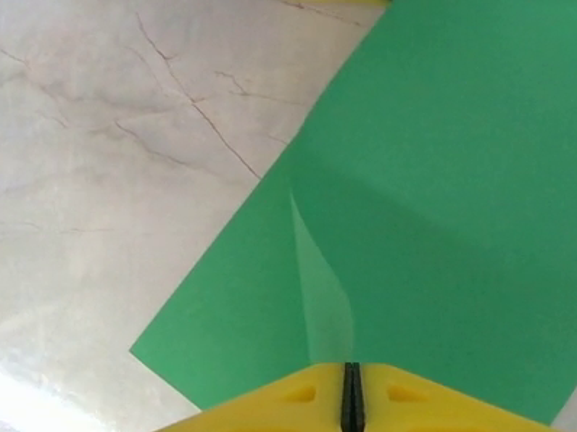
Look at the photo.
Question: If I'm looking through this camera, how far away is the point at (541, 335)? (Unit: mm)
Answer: 137

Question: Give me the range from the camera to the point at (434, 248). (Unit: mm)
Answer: 140

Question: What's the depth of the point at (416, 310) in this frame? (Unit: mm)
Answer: 140

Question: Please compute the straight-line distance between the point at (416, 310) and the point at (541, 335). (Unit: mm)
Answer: 31

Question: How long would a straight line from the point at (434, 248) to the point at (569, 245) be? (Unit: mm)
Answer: 34

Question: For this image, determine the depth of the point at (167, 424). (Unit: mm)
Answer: 149

